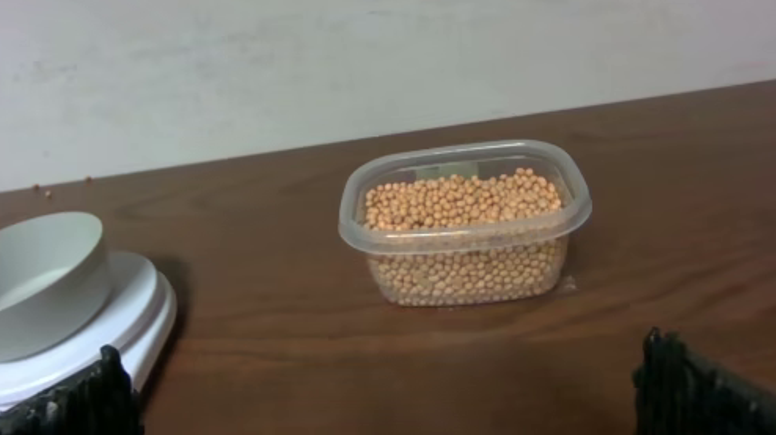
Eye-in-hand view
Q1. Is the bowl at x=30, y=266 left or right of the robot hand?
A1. Hmm, left.

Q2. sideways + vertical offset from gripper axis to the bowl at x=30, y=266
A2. The gripper should go 26.0 cm to the left and 12.1 cm down.

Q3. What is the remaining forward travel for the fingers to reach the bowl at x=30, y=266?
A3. Estimated 25.7 cm.

